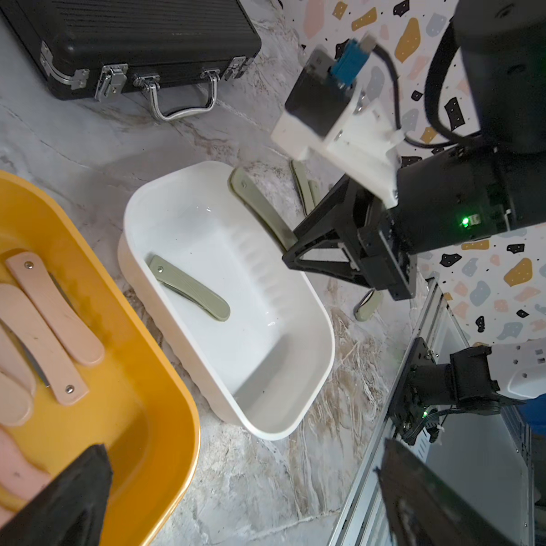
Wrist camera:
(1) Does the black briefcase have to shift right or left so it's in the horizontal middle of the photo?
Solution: right
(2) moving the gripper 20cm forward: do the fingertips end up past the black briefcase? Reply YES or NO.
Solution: NO
